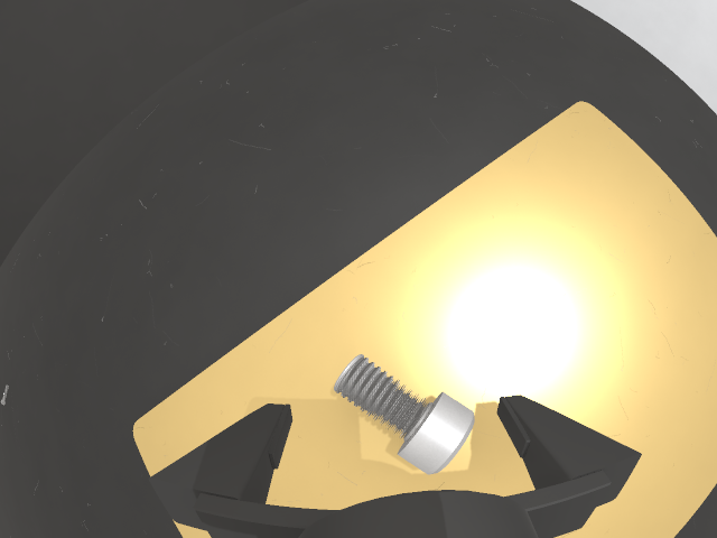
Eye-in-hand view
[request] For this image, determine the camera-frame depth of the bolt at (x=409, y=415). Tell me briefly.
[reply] That's 11.4 centimetres.
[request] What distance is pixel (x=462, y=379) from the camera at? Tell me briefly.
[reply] 13.4 centimetres or so.
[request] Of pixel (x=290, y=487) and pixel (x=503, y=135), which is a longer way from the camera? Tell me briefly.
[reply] Probably pixel (x=503, y=135).
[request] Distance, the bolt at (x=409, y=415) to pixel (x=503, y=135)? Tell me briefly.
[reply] I'd say 16.4 centimetres.
